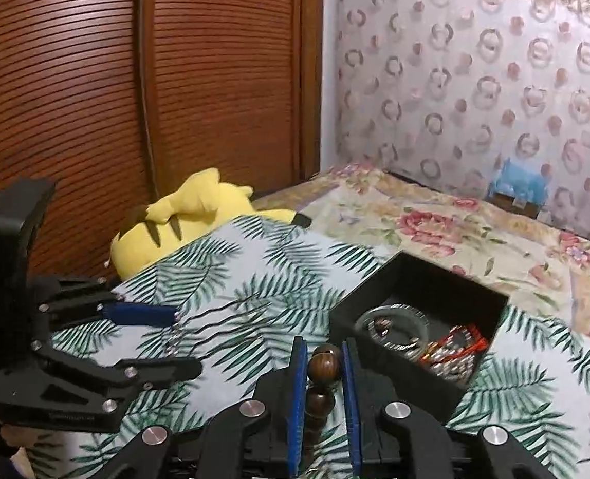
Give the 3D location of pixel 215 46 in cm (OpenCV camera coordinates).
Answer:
(-29.1, -67.8, 93.9)

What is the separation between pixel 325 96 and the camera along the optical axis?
2.30 meters

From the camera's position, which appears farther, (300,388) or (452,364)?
(452,364)

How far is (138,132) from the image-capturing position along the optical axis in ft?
2.89

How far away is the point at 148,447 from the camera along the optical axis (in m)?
0.06

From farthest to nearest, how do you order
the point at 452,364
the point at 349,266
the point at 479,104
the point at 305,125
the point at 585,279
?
the point at 479,104 → the point at 305,125 → the point at 585,279 → the point at 349,266 → the point at 452,364

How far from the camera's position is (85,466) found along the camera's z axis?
0.565 ft

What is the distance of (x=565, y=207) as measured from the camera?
1.43 meters

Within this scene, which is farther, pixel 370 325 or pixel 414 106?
pixel 414 106

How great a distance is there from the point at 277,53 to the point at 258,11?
0.21 meters

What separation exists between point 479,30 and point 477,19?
0.259 ft

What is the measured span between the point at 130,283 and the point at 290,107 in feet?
3.83

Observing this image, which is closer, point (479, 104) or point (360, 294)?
point (360, 294)

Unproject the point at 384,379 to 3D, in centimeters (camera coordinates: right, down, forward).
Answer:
(2.8, 4.4, 9.1)

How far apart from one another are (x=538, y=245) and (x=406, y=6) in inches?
68.39

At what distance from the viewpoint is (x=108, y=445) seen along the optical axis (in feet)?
0.64

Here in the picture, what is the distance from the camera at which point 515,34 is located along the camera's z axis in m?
1.25

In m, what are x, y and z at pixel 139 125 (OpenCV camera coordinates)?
(-0.495, -0.370, 0.872)

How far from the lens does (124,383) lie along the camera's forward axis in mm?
137

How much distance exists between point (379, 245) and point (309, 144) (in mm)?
797

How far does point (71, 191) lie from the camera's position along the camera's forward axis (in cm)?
75.8

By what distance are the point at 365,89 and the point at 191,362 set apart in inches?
90.10

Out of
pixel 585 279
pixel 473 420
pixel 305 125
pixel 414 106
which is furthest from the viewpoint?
pixel 414 106
